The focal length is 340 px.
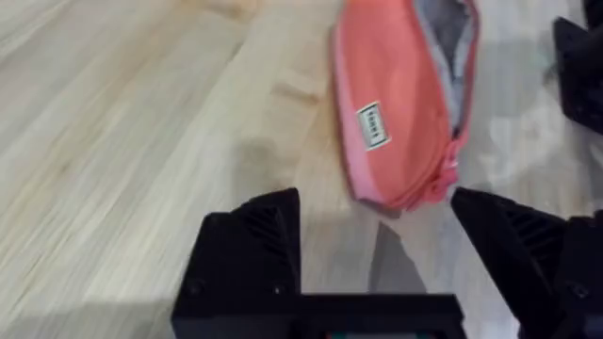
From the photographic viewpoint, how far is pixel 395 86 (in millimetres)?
270

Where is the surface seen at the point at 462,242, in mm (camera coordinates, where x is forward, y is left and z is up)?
(303, -144, -61)

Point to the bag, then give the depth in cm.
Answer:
(396, 122), 27.0 cm

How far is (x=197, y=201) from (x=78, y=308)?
94mm

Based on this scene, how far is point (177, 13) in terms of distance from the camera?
0.318 meters

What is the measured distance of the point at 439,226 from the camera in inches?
11.94

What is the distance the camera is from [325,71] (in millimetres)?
342

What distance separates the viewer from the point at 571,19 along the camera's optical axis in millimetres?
545

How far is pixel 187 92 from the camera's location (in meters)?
0.286

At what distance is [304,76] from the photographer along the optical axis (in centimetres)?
33.1

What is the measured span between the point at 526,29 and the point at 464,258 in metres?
0.387

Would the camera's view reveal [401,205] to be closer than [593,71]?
Yes

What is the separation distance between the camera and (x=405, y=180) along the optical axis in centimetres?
25.8

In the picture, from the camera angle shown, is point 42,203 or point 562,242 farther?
point 42,203

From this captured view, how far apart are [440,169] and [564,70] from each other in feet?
1.197

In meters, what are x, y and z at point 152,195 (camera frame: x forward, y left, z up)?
(0.242, 0.104, -0.016)

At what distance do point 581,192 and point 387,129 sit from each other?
27.0 cm

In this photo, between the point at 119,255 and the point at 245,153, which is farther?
the point at 245,153
